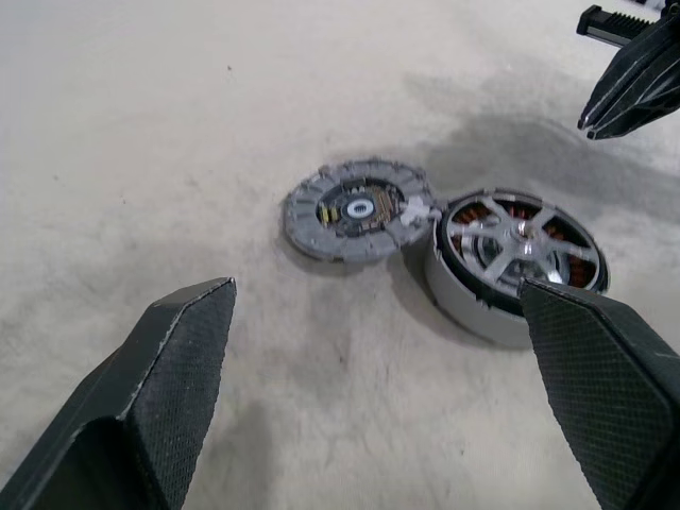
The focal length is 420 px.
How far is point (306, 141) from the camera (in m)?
0.304
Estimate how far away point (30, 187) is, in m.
0.252
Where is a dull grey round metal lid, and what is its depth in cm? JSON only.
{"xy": [355, 211], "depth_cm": 24.5}
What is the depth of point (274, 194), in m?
0.267
